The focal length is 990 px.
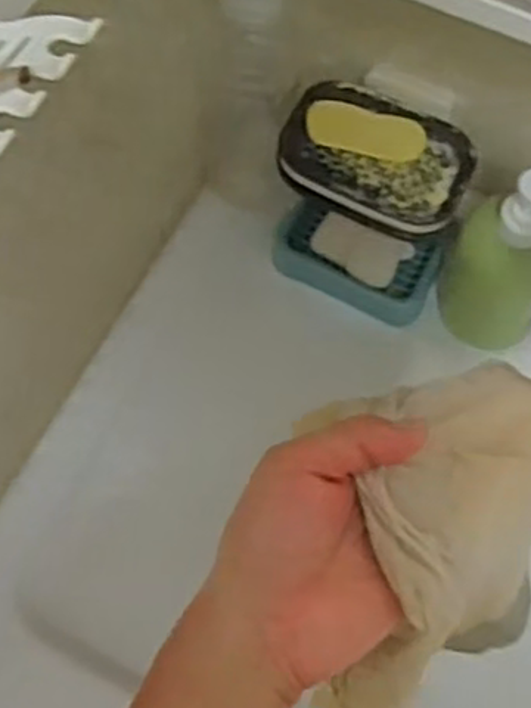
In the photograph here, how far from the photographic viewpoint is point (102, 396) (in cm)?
71.6

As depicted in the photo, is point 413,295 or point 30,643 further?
point 413,295

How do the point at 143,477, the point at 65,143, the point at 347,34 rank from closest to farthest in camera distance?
the point at 65,143
the point at 347,34
the point at 143,477

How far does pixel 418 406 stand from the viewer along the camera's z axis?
449 mm

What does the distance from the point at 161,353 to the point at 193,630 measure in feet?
1.176

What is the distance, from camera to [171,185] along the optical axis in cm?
73.9

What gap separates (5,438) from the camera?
649 millimetres

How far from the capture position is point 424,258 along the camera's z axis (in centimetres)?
74.2

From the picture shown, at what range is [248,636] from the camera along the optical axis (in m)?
0.404

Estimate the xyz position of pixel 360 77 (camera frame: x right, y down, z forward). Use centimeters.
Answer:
(6.8, -19.8, 69.4)

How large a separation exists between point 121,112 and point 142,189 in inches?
3.57

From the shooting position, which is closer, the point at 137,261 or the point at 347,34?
the point at 347,34

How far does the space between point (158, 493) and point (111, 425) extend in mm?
61

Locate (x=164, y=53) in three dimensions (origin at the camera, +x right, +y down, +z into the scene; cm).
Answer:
(-6.4, -19.1, 61.8)

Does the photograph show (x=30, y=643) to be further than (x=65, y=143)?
Yes

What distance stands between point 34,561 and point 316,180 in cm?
31.3

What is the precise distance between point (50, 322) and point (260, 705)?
0.322 metres

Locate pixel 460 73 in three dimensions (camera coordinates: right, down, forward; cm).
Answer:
(13.3, -19.1, 65.8)

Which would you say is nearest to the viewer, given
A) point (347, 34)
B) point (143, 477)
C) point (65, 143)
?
point (65, 143)

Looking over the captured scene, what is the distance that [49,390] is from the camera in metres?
0.678

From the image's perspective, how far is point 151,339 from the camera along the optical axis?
0.743 m

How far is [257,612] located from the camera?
0.406 meters

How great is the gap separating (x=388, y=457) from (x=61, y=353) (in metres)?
0.325
